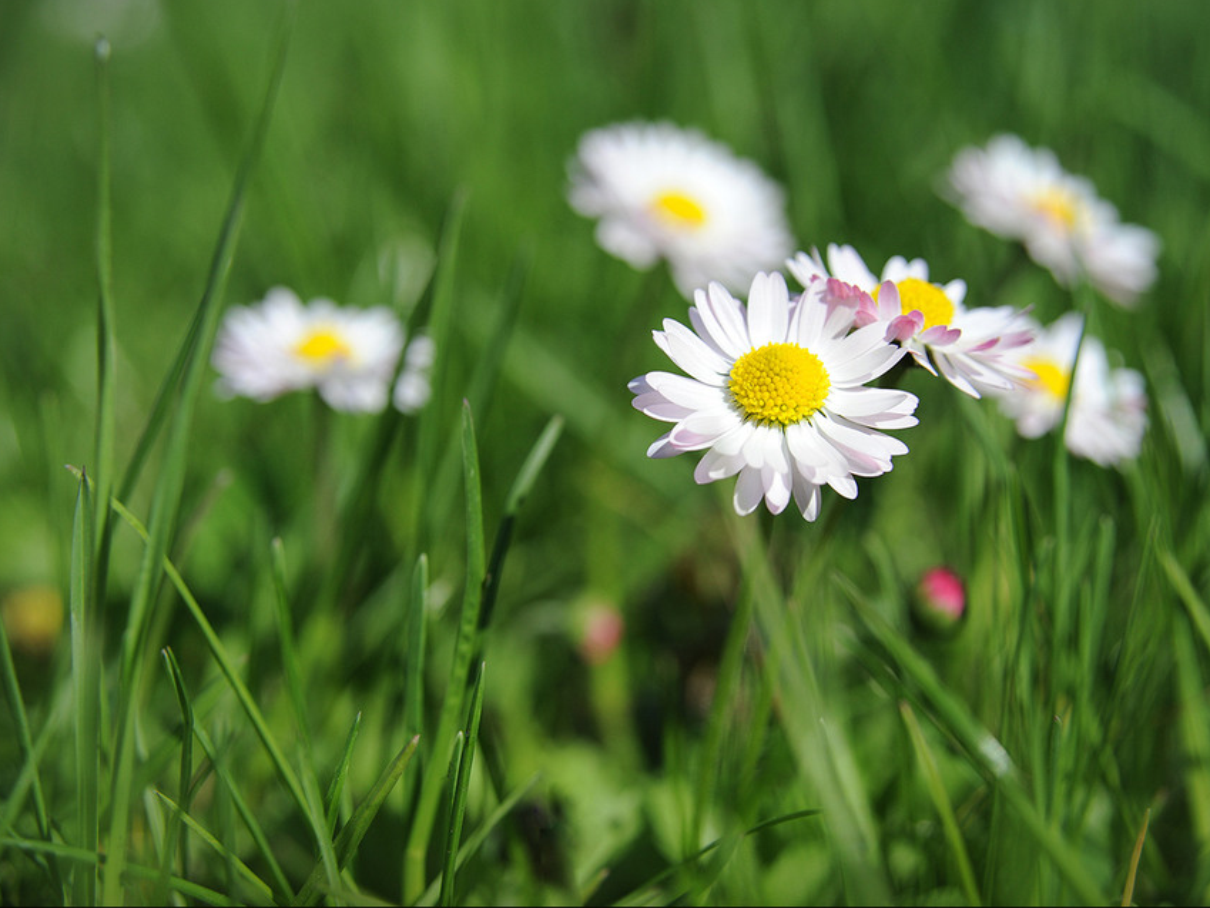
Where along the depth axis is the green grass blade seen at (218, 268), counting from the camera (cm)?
roughly 10.4 centimetres
